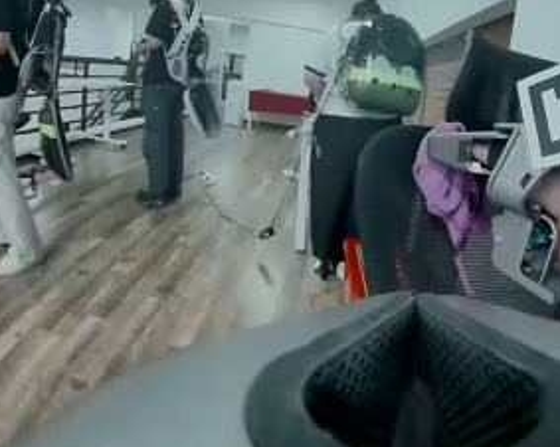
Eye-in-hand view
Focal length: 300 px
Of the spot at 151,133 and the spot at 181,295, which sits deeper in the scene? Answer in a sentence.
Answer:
It's the spot at 151,133.
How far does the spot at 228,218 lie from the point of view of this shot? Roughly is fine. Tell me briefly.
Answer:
Looks like 2.4 meters.
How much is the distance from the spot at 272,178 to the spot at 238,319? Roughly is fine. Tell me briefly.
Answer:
Around 1.9 meters, point to point.
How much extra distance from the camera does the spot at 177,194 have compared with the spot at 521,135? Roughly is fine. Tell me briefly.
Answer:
About 2.5 meters.
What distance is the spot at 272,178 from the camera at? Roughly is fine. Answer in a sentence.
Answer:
It's 3.2 meters away.
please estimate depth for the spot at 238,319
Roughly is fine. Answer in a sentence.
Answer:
It's about 1.5 meters away.
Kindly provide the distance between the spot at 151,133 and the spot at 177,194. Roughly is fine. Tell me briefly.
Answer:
Best guess: 0.6 meters.
